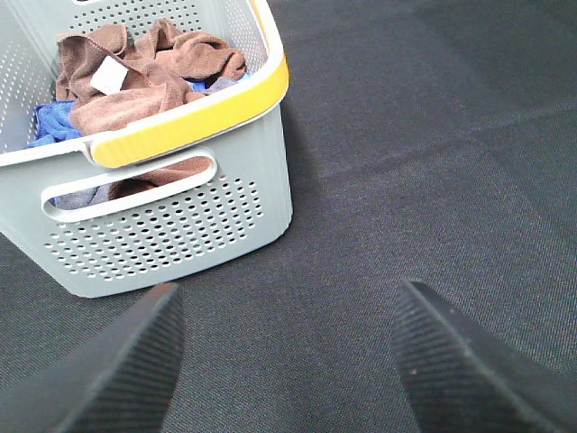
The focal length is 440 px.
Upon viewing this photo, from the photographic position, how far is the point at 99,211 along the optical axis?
1.054 ft

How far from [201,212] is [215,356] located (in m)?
0.122

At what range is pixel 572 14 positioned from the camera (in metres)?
0.632

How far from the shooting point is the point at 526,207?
0.433 meters

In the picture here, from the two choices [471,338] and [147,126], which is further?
[147,126]

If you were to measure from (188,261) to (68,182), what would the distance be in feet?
0.445

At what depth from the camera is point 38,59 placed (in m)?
0.547

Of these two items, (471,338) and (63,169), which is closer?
(471,338)

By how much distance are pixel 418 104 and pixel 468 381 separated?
1.669 ft

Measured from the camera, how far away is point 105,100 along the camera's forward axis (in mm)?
437

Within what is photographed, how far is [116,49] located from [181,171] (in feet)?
0.989

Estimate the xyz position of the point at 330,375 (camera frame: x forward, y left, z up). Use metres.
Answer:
(0.353, -0.034, -0.141)

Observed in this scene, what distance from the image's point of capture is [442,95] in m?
0.555

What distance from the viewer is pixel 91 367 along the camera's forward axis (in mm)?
77

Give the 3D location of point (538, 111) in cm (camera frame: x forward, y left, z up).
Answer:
(51.5, -28.9, 9.8)

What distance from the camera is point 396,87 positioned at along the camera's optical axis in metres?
0.575

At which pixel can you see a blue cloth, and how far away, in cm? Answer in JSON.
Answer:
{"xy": [49, 121], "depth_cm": 47.8}

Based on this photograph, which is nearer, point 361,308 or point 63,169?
point 63,169
